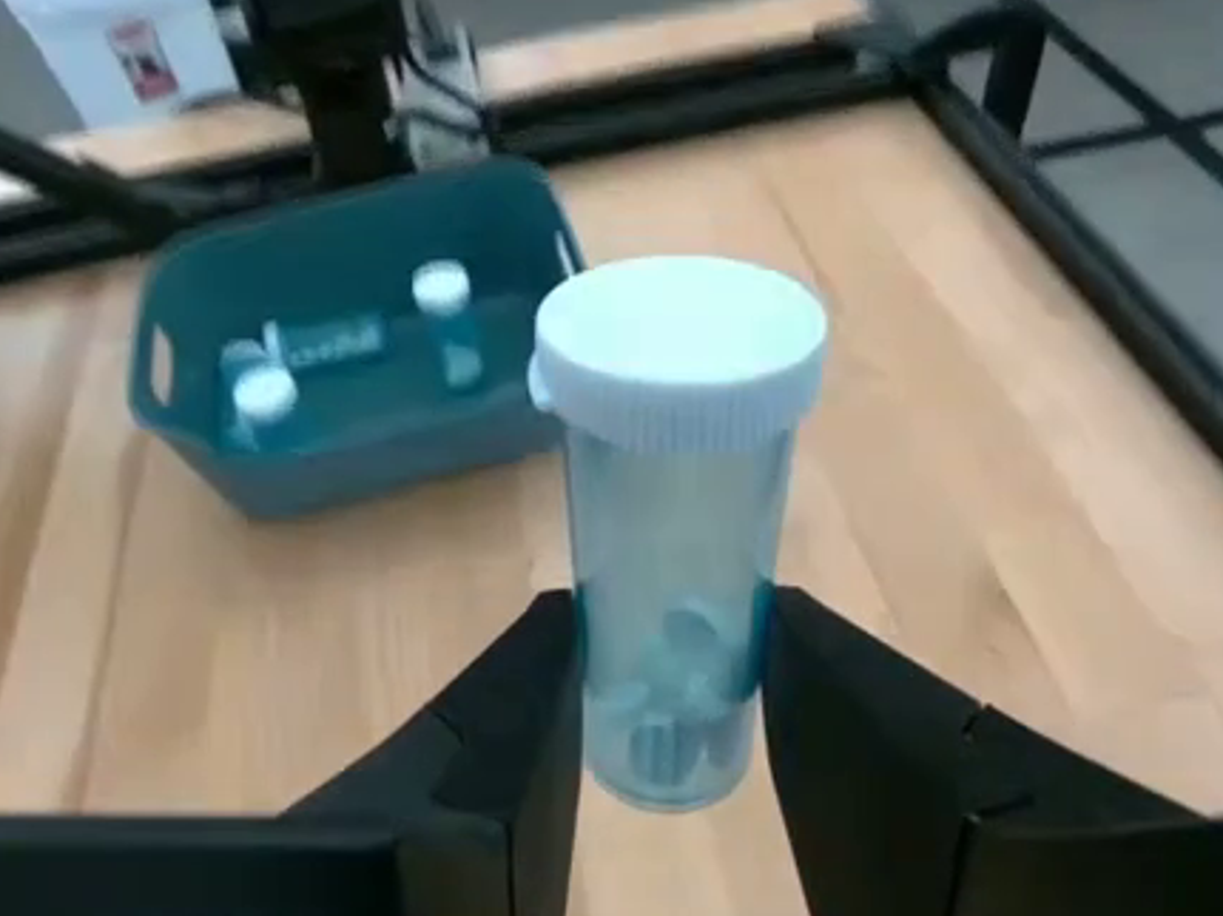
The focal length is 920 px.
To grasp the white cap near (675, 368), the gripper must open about 2.4 centimetres.
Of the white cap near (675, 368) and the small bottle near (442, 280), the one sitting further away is the small bottle.
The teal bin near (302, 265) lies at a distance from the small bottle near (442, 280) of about 9.0 centimetres.
